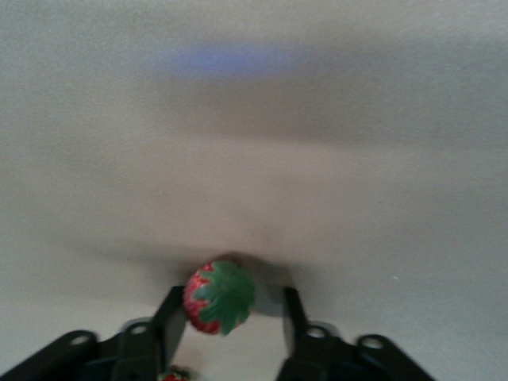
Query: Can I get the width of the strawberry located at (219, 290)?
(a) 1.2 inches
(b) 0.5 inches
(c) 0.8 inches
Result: a
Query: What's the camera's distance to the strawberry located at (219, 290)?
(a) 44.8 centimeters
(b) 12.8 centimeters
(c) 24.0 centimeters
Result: b
